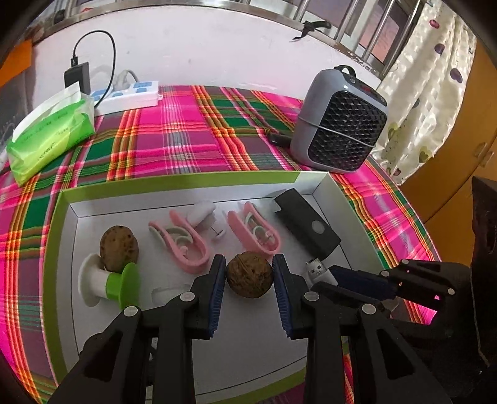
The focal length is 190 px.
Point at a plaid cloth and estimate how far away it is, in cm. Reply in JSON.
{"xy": [199, 129], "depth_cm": 23.1}
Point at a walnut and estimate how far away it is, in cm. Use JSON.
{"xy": [249, 274], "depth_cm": 10.6}
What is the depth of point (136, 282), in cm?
9.6
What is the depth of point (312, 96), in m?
0.17
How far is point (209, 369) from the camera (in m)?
0.09
